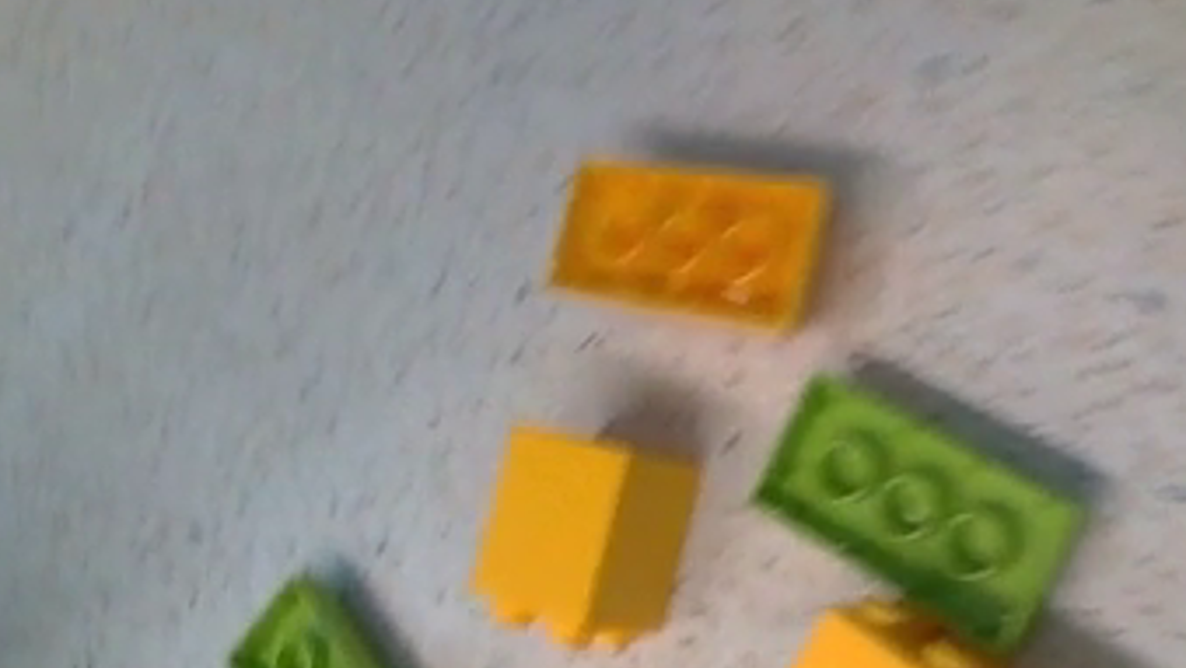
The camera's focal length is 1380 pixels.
To slide the green lego near [879, 484] away from the centre of the photo, which side of it should I push, right or left? -> left
Would someone who claims the green lego near [879, 484] lies left of the image centre be mistaken? -> yes
